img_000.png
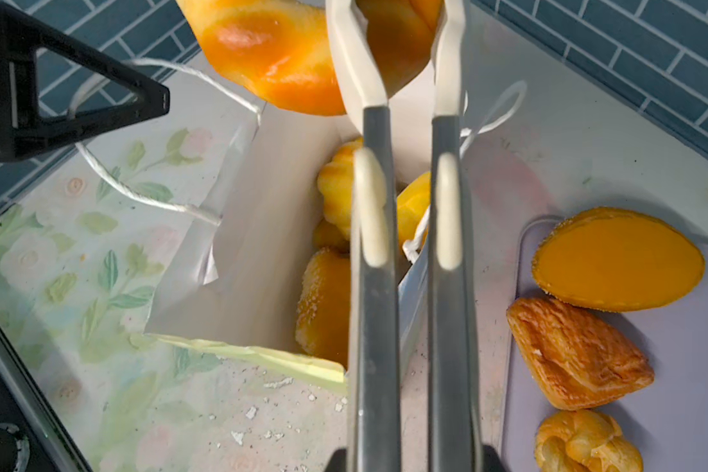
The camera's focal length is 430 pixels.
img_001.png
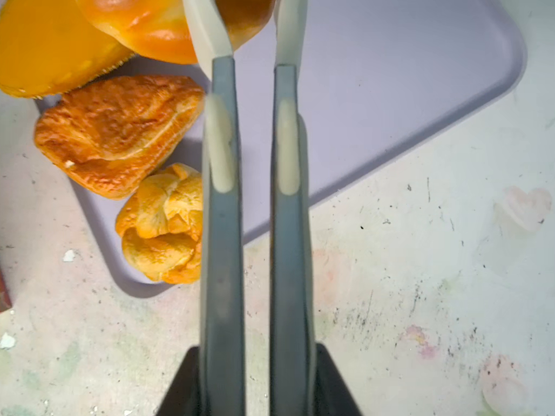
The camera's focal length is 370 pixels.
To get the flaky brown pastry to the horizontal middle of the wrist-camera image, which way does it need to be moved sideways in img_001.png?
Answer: right
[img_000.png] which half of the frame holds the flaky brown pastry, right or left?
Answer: right
